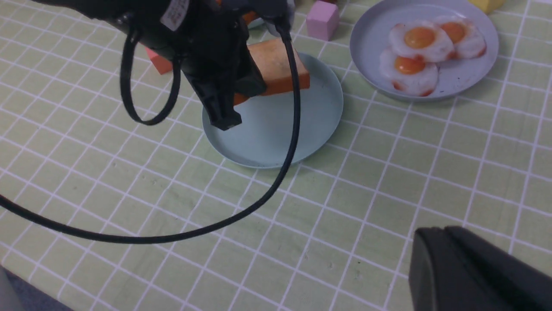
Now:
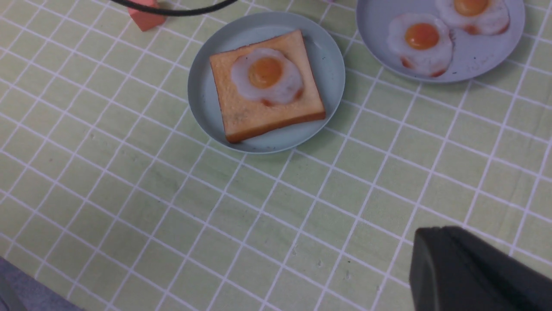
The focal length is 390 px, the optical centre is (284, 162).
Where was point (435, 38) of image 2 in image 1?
[422, 64]
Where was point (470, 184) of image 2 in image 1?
[466, 185]
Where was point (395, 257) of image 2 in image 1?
[402, 255]
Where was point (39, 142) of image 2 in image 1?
[65, 173]
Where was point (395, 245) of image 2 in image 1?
[401, 244]
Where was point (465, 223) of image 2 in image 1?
[465, 221]
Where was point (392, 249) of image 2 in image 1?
[399, 248]
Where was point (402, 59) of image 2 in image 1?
[393, 83]
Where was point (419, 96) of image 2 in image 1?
[411, 113]
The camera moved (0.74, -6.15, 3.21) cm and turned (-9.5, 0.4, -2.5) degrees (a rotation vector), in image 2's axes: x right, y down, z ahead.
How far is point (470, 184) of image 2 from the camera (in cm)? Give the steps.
In image 1: (466, 185)
Lens distortion: small
Without the rotation = (466, 185) rotated by (9.5, -0.4, 2.5) degrees = (463, 128)
Shift in y = 128 - 184 = -56 px
Pixels from centre = 128 - 162 = -34 px
Depth = (focal length * move down - pixels from centre * move ahead) / shift = (390 * (-6.15) - (-34) * 3.21) / (-56) = (-2398.5 - (-109.14)) / (-56) = -2289.36 / (-56) = 40.9 cm
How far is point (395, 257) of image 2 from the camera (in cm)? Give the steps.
In image 1: (402, 255)
Lens distortion: small
Without the rotation = (402, 255) rotated by (9.5, -0.4, 2.5) degrees = (393, 193)
Shift in y = 193 - 257 = -64 px
Pixels from centre = 193 - 162 = 31 px
Depth = (focal length * move down - pixels from centre * move ahead) / shift = (390 * (-6.15) - 31 * 3.21) / (-64) = (-2398.5 - 99.51) / (-64) = -2498.01 / (-64) = 39.0 cm
